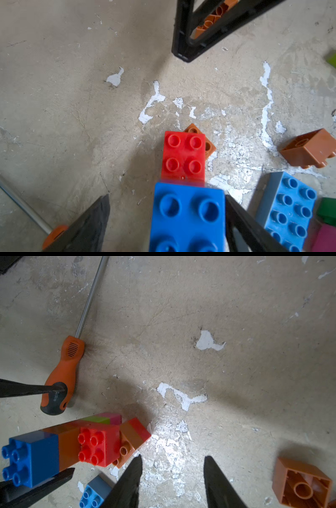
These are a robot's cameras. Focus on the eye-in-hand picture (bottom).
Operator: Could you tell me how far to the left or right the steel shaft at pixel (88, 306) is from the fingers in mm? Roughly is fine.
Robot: Left 118 millimeters.
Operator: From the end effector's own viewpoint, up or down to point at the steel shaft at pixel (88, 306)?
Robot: Up.
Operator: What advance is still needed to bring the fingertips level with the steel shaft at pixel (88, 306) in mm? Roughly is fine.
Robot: 159 millimeters.
